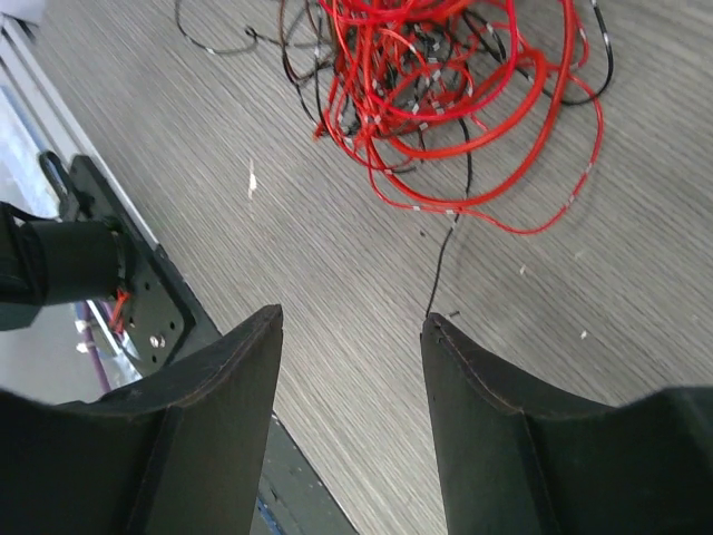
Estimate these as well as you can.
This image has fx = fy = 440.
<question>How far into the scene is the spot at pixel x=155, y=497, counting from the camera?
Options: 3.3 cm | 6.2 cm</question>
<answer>6.2 cm</answer>
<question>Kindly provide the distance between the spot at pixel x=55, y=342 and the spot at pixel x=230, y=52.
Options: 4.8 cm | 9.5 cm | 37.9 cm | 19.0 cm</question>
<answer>37.9 cm</answer>
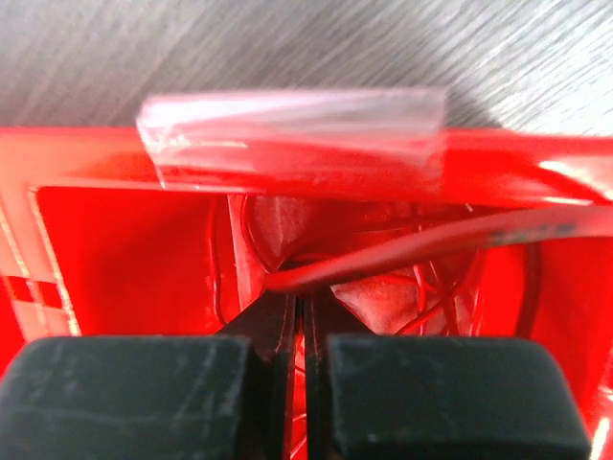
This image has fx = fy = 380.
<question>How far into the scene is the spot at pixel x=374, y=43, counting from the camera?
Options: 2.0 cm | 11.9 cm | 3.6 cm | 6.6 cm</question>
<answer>11.9 cm</answer>
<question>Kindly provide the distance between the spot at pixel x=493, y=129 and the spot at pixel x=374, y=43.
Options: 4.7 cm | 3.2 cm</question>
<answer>4.7 cm</answer>
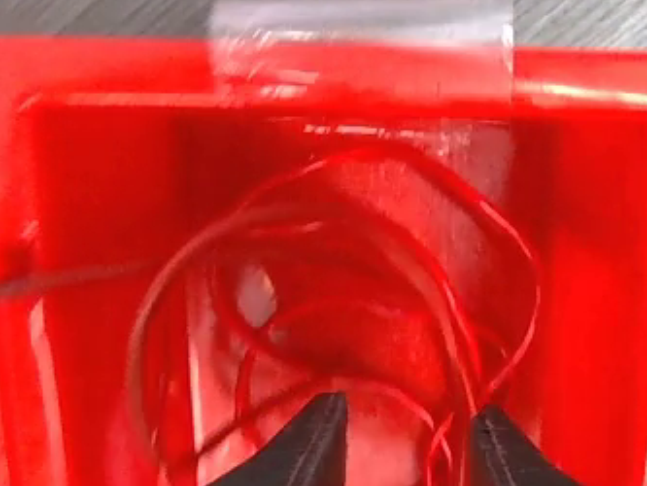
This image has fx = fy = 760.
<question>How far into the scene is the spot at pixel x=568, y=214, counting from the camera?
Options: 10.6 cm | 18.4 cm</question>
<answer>18.4 cm</answer>
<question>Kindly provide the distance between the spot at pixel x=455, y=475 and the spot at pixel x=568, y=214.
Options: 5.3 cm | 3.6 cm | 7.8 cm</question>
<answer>7.8 cm</answer>
